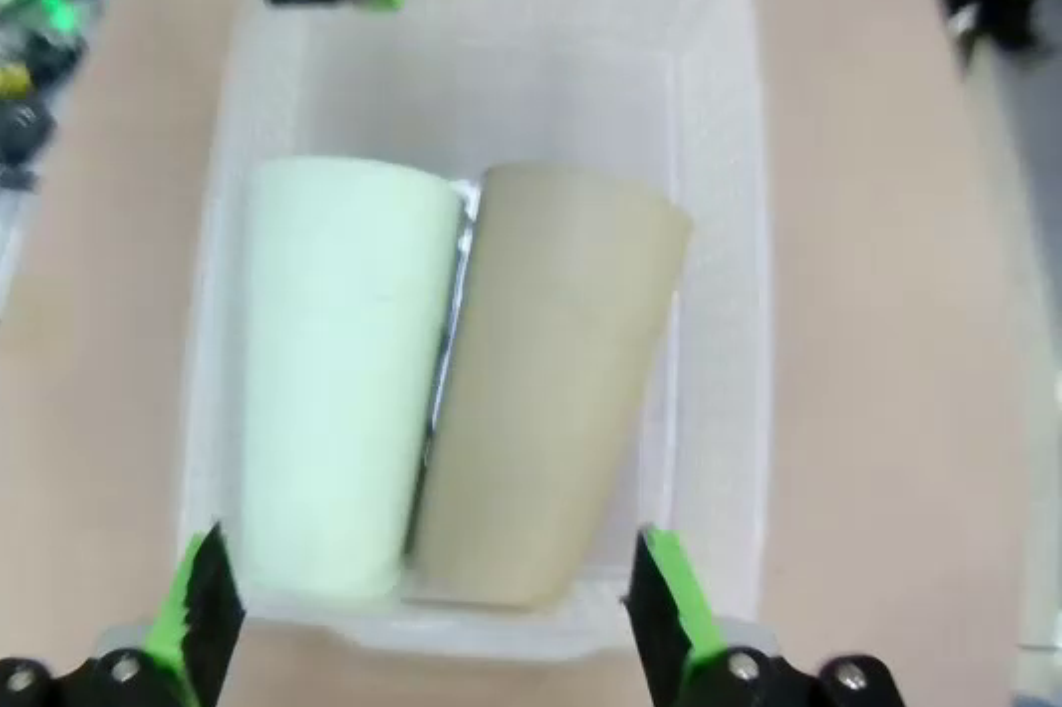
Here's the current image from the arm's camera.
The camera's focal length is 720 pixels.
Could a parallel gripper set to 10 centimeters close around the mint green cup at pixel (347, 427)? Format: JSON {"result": true}
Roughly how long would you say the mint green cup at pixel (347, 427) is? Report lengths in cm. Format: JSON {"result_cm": 15.6}
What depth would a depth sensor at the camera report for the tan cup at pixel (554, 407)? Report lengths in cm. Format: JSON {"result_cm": 23.8}
